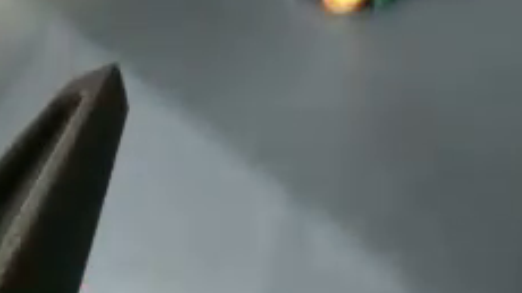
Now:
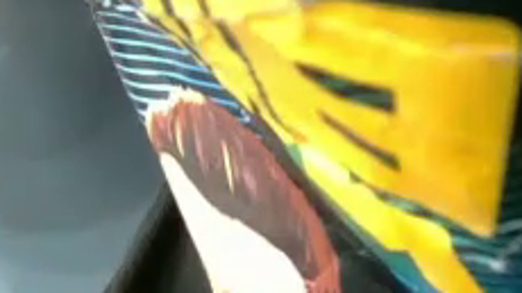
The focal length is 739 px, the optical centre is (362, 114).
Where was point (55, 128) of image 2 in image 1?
out of view
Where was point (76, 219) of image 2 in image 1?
out of view
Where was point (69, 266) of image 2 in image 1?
out of view
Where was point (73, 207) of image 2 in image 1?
out of view
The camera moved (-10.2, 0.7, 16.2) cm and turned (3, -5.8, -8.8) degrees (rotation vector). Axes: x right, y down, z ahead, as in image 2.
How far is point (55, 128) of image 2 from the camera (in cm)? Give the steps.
Same point in image 1: out of view, so can't triangulate
Depth by eye ≈ 22.1 cm
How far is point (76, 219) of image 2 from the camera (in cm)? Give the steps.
Same point in image 1: out of view, so can't triangulate
Depth by eye ≈ 20.2 cm
